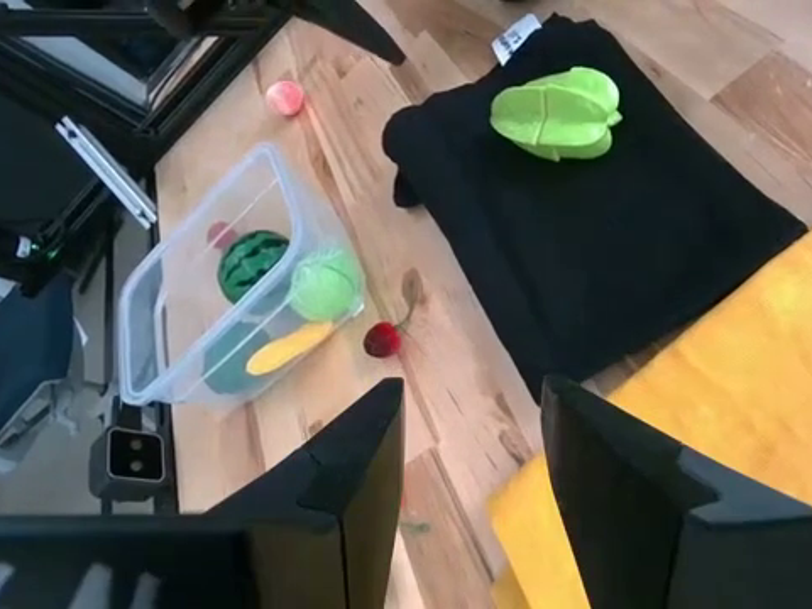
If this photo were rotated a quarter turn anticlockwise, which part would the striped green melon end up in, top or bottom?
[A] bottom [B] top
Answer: [A]
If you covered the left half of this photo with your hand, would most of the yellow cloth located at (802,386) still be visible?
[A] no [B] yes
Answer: [B]
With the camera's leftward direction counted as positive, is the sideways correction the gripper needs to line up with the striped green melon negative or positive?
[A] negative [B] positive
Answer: [B]
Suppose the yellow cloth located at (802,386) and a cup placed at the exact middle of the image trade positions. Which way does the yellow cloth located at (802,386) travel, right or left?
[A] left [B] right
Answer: [A]
